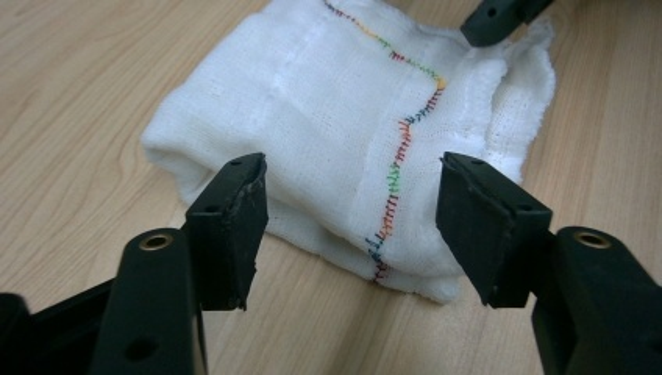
Seen from the camera, the point at 400,353 lies at a depth of 12.0 centimeters.
Seen from the camera, the point at 270,258 lies at a depth of 13.7 centimeters.
Seen from the camera, the point at 264,28 lies at a depth of 14.8 centimeters.
Seen from the camera, the point at 437,230 lies at a depth of 11.3 centimeters.
Seen from the camera, the point at 277,249 lies at a depth of 13.8 centimeters.
Seen from the camera, the point at 80,110 lies at a depth of 17.4 centimeters.
Seen from the camera, the point at 659,157 lies at a depth of 15.8 centimeters.
